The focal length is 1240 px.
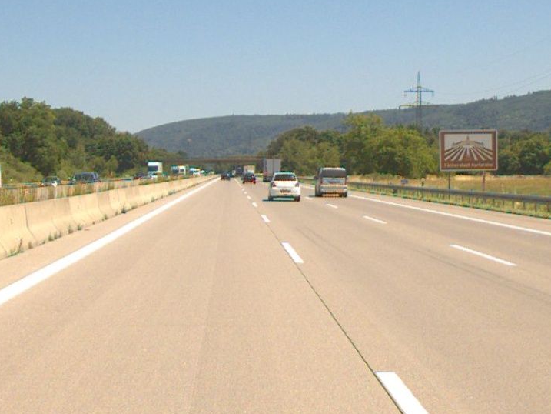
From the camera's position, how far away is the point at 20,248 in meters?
23.1

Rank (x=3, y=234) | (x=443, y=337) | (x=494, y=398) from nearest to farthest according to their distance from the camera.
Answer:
(x=494, y=398) < (x=443, y=337) < (x=3, y=234)

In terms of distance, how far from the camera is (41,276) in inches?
721

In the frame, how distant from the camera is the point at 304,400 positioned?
854 cm

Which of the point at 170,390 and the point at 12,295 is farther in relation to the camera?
the point at 12,295

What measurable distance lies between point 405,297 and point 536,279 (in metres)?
3.68

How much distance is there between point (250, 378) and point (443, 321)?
168 inches

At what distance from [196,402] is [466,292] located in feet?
28.3

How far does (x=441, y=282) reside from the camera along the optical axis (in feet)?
58.5

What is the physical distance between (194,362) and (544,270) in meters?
11.4

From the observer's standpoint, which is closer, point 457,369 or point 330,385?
point 330,385

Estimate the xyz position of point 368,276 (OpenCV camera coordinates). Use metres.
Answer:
(1.42, 1.01, 18.95)

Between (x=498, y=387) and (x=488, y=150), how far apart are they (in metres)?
69.0

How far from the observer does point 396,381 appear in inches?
369

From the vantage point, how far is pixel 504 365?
34.2 ft

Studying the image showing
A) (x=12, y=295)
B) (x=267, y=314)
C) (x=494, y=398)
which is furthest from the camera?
(x=12, y=295)

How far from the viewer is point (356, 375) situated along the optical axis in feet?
31.4

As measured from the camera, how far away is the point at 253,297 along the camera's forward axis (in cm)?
1552

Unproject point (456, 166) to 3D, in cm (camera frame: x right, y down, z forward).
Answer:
(1127, -239, 7711)

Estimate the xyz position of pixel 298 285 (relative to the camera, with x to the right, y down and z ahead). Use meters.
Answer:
(0.32, 1.03, 17.27)

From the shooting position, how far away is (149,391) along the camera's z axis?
8.83 metres

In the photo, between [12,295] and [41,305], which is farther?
[12,295]

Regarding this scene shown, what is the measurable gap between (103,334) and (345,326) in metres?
2.49
